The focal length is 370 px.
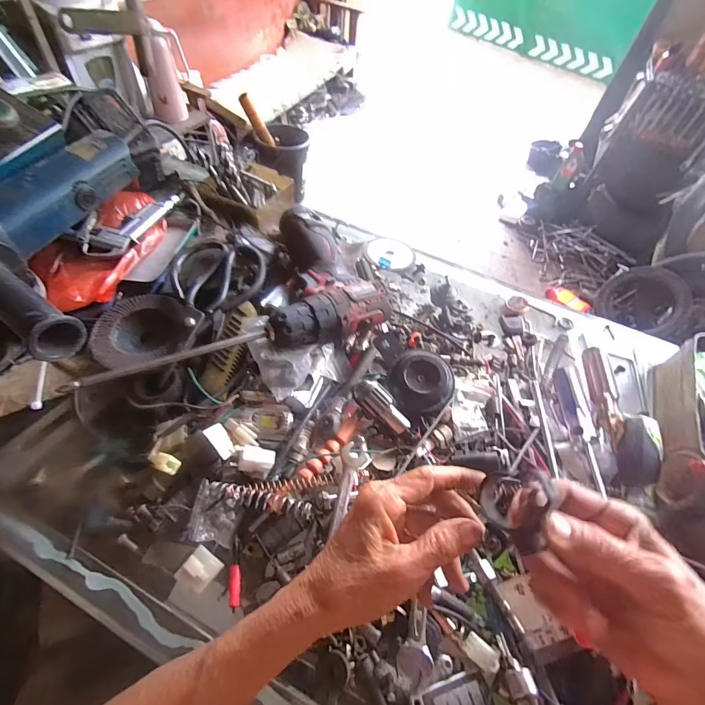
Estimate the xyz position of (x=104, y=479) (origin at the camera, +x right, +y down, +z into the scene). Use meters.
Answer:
(-0.212, 0.109, 0.307)

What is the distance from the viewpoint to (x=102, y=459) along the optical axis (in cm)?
31.4

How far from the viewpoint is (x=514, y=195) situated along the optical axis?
2.571m

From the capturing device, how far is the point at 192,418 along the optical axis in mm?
337

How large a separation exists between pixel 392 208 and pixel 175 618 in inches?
95.79

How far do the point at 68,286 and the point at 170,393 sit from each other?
186mm

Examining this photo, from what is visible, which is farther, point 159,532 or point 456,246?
point 456,246

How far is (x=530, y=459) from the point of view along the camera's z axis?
1.188 ft

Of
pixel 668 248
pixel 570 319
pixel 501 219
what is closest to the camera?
pixel 570 319

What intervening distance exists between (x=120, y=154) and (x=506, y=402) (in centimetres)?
52.9

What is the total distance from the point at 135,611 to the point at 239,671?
0.106 meters

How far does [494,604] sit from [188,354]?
12.70 inches

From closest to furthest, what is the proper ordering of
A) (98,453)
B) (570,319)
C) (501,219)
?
1. (98,453)
2. (570,319)
3. (501,219)

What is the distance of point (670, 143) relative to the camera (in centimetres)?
198.7

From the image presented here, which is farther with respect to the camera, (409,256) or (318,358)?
(409,256)

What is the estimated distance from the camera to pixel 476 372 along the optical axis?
43.3cm

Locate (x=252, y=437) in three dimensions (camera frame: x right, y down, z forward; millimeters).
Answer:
(-93, 79, 337)

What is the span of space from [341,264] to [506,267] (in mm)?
2001

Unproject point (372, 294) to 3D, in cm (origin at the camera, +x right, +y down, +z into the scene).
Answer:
(2.1, -6.1, 40.1)

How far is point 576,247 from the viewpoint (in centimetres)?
219.4

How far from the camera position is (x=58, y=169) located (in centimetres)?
40.1

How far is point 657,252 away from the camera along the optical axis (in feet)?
6.400

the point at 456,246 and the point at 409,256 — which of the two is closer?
the point at 409,256
